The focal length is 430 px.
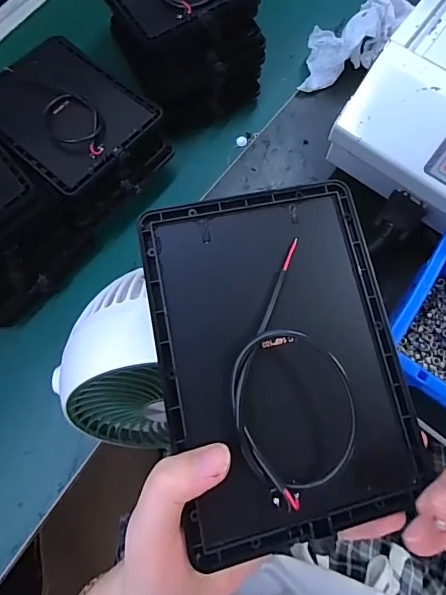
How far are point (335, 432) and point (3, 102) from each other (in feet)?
1.308

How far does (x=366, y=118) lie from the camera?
0.302m

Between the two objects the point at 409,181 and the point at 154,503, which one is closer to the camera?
the point at 154,503

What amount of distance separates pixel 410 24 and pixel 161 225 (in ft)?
0.832

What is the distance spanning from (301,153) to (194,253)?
0.269 m

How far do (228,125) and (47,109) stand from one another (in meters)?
0.190

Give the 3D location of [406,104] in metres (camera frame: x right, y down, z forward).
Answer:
(0.136, -0.142, 0.286)

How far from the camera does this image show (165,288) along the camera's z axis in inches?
8.49

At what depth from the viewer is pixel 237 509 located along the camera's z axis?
21.1cm

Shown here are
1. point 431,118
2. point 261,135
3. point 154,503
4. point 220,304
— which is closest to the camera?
point 154,503

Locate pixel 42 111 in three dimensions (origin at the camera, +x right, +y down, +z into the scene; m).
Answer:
(-0.171, -0.178, 0.387)

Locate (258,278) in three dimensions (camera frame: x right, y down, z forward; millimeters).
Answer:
(19, -12, 221)

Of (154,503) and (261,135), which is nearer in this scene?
(154,503)

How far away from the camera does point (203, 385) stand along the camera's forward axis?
0.702 ft

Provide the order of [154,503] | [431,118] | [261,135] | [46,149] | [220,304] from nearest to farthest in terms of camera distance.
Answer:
[154,503] → [220,304] → [431,118] → [46,149] → [261,135]

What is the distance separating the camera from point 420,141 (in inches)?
11.51

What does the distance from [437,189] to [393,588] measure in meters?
0.370

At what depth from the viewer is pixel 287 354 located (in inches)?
8.68

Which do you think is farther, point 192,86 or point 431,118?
point 192,86

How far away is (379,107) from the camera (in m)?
0.295

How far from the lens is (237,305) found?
218mm

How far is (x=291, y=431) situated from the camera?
21.7 centimetres

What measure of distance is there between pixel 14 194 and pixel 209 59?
0.221m
